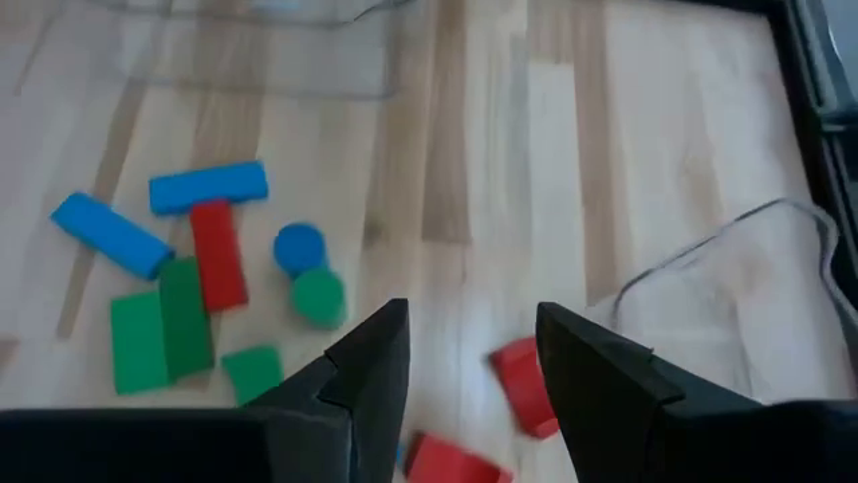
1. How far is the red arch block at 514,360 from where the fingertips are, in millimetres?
about 189 millimeters
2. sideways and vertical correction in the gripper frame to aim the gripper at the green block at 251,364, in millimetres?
124 millimeters to the left and 103 millimeters down
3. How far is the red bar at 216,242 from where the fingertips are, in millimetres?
about 243 millimeters
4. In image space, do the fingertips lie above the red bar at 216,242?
no
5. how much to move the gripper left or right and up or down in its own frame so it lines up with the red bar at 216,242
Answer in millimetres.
162 millimeters to the left and 46 millimeters down
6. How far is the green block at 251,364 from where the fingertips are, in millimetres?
about 201 millimeters
